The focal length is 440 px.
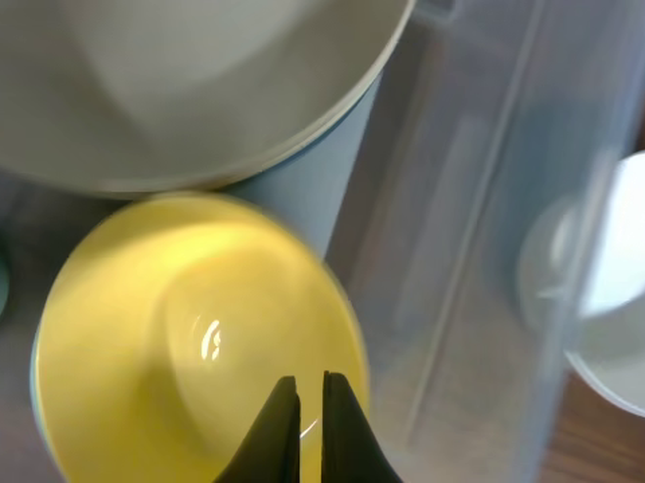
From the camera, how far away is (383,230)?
0.234m

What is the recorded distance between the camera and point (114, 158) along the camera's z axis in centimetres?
16.2

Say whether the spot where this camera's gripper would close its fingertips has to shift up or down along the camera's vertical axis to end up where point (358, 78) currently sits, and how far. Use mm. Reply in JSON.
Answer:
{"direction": "up", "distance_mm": 91}

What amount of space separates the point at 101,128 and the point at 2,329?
11.2 cm

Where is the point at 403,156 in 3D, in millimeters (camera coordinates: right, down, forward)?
(44, -46, 239)

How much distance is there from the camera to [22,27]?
180 millimetres

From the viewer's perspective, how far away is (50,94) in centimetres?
17.5

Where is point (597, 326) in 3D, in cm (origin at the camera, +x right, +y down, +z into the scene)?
(15.0, 4.7, 24.4)

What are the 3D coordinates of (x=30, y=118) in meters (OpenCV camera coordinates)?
(-0.112, -0.047, 0.160)

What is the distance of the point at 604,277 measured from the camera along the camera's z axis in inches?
9.70

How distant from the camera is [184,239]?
16.8 centimetres

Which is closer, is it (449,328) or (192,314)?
(192,314)

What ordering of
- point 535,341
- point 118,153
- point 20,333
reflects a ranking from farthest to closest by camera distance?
point 535,341 → point 20,333 → point 118,153

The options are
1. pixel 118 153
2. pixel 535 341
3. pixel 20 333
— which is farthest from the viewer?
pixel 535 341

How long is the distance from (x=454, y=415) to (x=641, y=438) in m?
0.107

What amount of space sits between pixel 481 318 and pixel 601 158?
0.384 feet

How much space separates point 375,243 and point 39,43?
18.1 cm

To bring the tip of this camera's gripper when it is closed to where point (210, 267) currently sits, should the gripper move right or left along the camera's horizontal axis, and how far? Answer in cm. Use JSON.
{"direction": "left", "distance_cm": 4.2}

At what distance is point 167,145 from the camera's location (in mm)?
179

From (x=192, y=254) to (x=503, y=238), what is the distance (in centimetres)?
16.6

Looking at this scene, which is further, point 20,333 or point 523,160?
point 523,160

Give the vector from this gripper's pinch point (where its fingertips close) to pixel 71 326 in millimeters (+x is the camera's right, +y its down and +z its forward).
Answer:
(-85, -4, 57)

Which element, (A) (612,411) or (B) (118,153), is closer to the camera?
(B) (118,153)

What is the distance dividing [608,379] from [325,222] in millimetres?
164

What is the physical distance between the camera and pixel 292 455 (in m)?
0.068

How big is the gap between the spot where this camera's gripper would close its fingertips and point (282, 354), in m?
0.090

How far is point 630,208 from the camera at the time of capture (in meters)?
0.239
